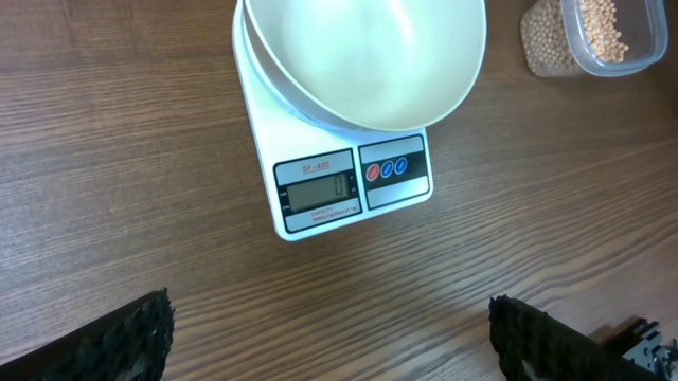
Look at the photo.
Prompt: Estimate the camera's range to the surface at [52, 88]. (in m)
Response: approx. 0.221 meters

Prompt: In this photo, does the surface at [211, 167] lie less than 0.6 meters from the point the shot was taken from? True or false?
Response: true

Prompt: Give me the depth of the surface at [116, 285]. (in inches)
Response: approx. 9.0 inches

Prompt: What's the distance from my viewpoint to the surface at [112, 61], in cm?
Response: approx. 23.5 centimeters

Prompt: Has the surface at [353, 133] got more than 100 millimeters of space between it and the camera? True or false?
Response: true

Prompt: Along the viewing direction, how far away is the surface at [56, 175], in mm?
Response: approx. 220 millimeters

